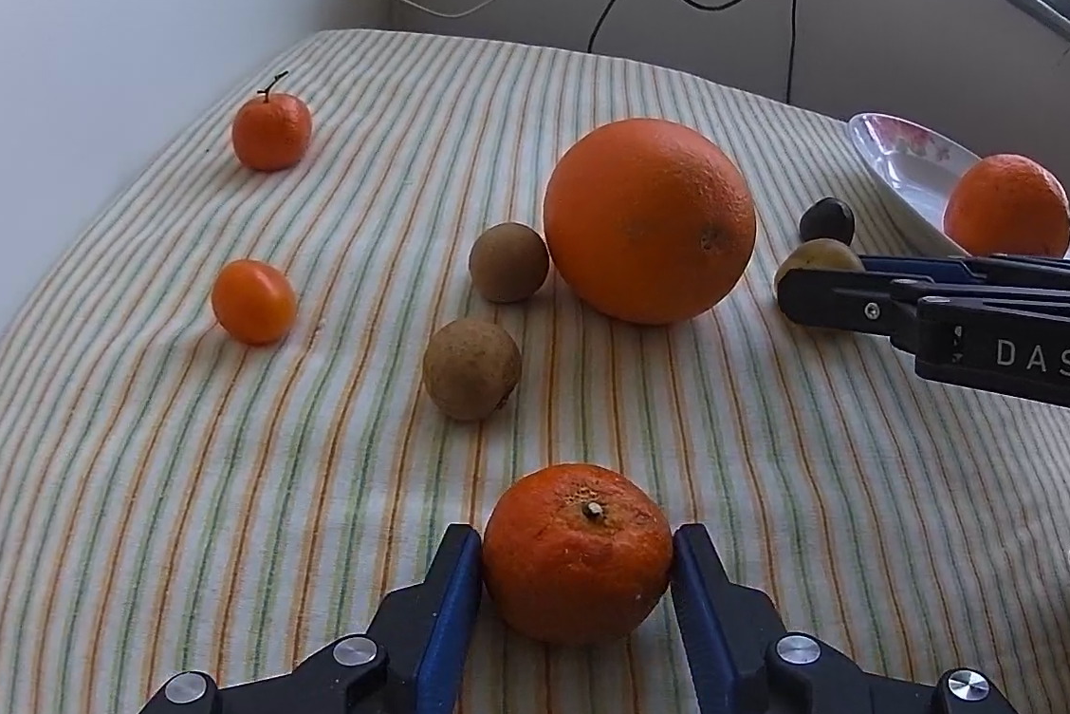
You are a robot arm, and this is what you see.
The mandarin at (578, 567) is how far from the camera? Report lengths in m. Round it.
0.10 m
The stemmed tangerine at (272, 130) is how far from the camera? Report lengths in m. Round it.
0.21 m
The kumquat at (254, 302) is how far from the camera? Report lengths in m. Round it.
0.15 m
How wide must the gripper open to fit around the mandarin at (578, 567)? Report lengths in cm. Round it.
4 cm
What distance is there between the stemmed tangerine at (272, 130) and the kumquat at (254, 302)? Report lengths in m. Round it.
0.11 m
